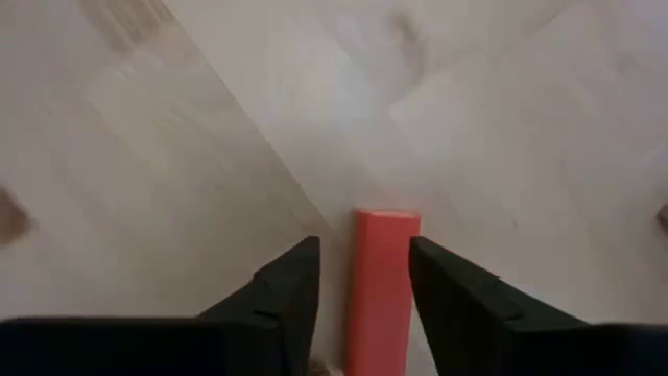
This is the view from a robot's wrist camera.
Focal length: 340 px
Viewed through the wrist-mounted camera, the red block at 380,287 is displaced vertically from the gripper's boresight by 0.027 m down.
The TCP must translate sideways to align with the red block at 380,287, by 0.007 m to the right.
